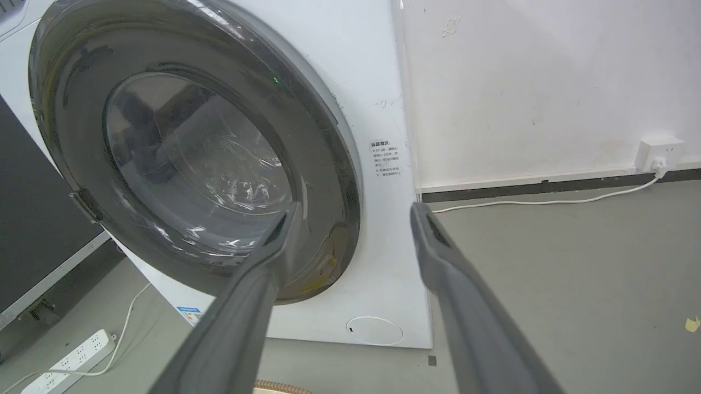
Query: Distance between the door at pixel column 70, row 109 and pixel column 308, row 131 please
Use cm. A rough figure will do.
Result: Close to 35 cm.
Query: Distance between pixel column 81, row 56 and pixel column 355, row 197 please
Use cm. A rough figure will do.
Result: Close to 36 cm.
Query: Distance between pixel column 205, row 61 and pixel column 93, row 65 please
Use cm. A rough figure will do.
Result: Close to 17 cm.
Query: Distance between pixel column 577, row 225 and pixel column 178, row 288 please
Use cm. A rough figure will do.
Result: Close to 104 cm.
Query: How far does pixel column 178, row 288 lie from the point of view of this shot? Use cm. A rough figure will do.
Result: 58 cm, roughly.
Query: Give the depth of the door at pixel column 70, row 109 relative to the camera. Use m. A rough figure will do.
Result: I'd say 0.34 m.
